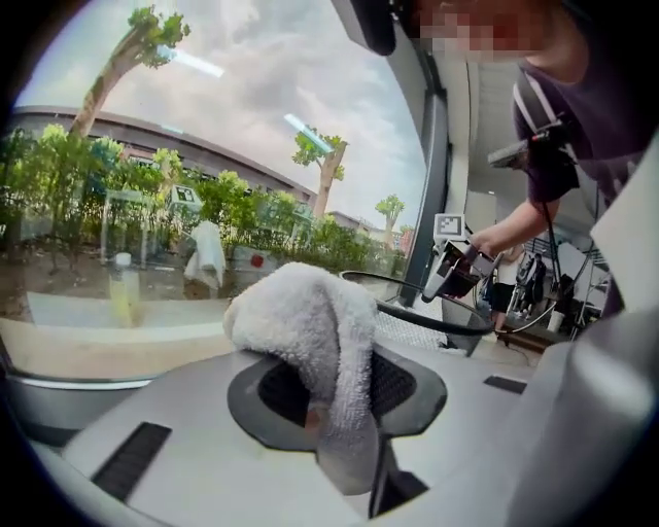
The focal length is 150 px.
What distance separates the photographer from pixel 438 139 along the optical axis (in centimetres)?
93.0

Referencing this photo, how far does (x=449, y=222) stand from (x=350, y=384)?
34.9 cm

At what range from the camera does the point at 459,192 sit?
1540 millimetres

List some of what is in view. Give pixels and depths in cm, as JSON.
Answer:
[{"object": "cloth", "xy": [310, 330], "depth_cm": 7.4}]

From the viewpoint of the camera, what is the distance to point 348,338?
0.253 feet

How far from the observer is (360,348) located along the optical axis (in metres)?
0.076

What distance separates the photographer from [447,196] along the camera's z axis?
163.2 cm

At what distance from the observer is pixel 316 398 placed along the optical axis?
7.3 cm

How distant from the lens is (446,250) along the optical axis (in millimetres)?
269

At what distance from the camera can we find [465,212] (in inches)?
59.73

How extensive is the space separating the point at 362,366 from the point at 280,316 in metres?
0.051

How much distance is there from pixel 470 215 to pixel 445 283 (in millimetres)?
1973

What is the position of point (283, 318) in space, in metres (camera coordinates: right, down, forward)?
(-0.024, 0.028, 0.073)

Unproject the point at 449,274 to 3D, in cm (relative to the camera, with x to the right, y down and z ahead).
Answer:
(23.4, 2.4, 26.9)
